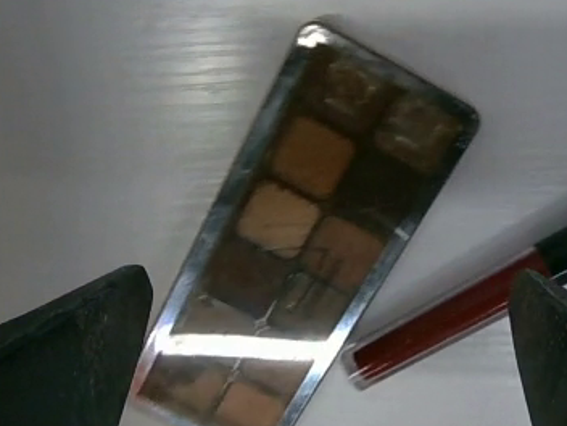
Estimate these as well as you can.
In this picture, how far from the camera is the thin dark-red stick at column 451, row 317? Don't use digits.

Eighteen centimetres

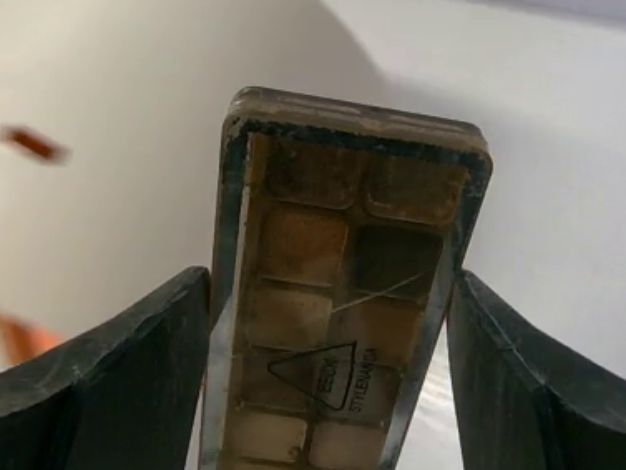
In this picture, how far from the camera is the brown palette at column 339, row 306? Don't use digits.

Fourteen centimetres

